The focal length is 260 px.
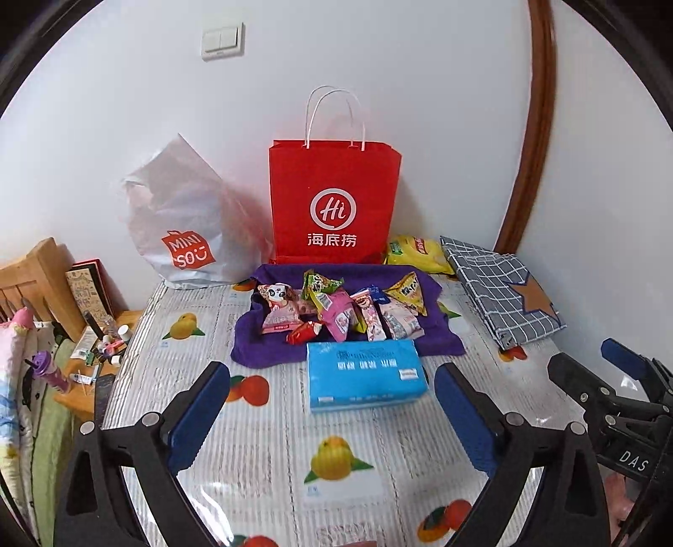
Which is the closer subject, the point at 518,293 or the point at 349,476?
the point at 349,476

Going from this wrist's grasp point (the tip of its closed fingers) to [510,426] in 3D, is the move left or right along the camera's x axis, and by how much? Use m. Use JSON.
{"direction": "right", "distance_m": 0.057}

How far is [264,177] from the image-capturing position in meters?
0.515

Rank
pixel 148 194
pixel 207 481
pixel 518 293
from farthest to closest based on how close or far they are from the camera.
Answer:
pixel 518 293 → pixel 148 194 → pixel 207 481

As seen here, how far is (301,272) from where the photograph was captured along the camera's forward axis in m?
0.526

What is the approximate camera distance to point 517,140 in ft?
1.619

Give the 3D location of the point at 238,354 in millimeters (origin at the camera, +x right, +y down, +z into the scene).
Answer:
(-147, 98, 379)

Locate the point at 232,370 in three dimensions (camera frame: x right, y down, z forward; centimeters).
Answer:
(-15.4, 12.0, 36.8)

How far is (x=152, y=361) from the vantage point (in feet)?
1.167

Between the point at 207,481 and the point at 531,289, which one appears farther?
the point at 531,289

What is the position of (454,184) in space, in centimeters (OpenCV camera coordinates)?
(32.1, -28.1, 58.0)

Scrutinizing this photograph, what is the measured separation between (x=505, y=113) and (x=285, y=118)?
0.568 meters

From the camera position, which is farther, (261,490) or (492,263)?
(492,263)

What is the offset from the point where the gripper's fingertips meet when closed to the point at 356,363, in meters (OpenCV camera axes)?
(0.031, 0.057, 0.194)

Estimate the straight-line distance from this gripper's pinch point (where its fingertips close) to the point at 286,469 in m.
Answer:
0.232

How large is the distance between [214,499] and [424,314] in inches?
17.64

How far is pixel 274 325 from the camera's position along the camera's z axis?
1.369 feet

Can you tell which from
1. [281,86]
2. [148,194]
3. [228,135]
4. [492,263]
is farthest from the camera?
[492,263]

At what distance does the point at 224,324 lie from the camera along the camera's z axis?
434 mm

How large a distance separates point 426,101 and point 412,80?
0.199 ft

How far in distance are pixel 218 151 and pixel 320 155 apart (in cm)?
24.4

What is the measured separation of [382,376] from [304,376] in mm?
122

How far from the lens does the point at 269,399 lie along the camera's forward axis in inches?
13.33

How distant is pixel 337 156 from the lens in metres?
0.391

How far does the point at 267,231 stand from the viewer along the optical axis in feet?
1.954

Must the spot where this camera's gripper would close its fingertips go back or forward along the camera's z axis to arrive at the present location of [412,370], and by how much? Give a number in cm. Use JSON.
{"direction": "forward", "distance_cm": 19.1}

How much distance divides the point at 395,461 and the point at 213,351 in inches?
12.76
